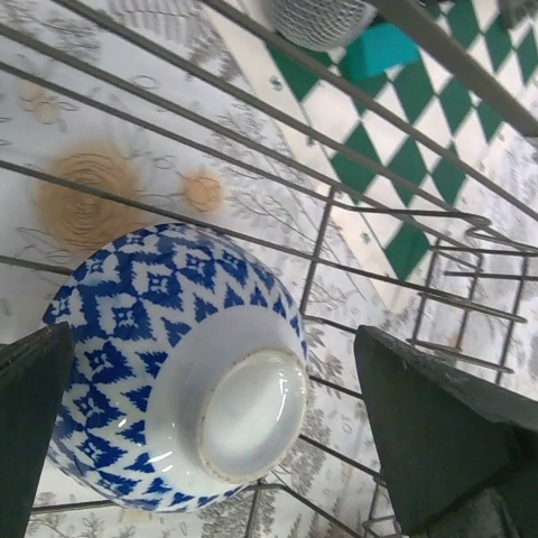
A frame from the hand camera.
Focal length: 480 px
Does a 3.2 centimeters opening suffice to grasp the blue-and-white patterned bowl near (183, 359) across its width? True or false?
false
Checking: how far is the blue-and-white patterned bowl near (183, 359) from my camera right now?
about 13.8 centimeters
